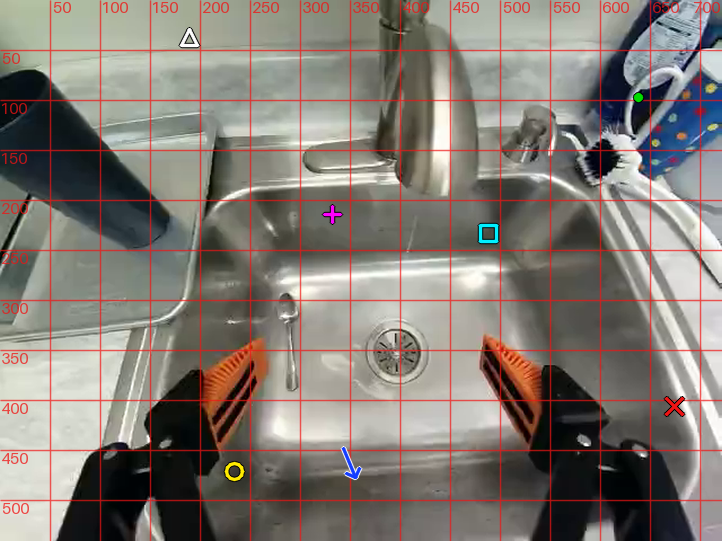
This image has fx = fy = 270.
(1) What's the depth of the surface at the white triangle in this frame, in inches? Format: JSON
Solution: {"estimate_in": 13.2}
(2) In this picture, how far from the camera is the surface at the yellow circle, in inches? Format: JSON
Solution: {"estimate_in": 14.0}
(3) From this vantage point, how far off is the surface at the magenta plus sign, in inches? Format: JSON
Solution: {"estimate_in": 16.9}
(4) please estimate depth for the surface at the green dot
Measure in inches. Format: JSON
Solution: {"estimate_in": 13.4}
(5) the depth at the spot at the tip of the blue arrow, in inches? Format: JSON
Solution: {"estimate_in": 15.7}
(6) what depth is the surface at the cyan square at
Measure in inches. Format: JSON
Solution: {"estimate_in": 19.3}
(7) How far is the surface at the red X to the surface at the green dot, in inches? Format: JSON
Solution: {"estimate_in": 15.2}
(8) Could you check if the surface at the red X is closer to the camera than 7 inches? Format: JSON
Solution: {"estimate": false}
